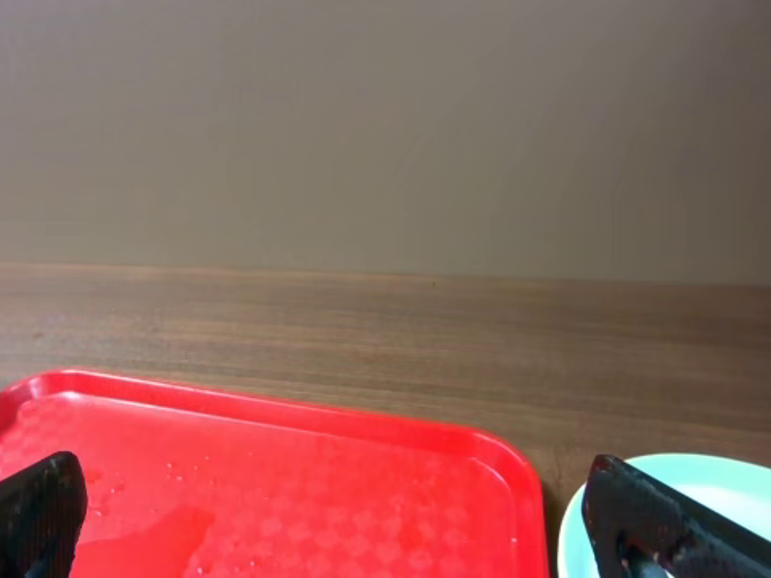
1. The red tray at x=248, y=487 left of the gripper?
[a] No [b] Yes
b
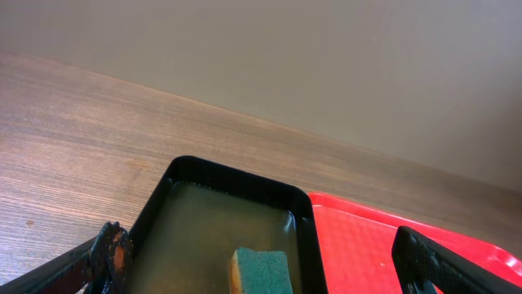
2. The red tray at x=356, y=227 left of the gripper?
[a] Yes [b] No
b
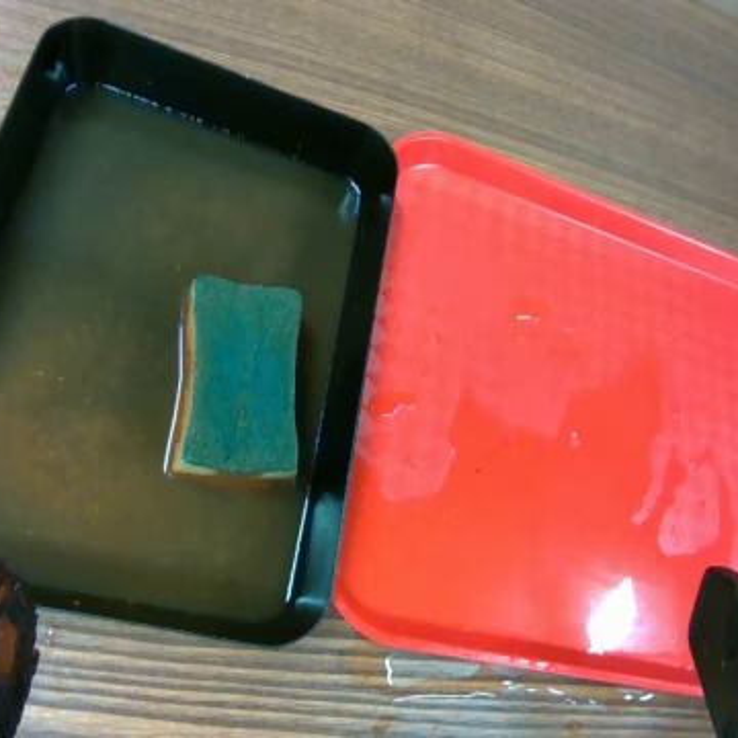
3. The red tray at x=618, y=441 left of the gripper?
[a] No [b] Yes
a
